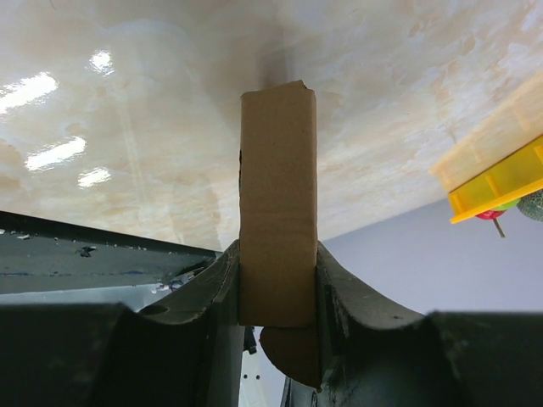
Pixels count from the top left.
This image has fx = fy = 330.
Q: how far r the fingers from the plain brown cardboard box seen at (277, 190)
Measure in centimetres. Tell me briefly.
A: The plain brown cardboard box is 4.3 centimetres away.
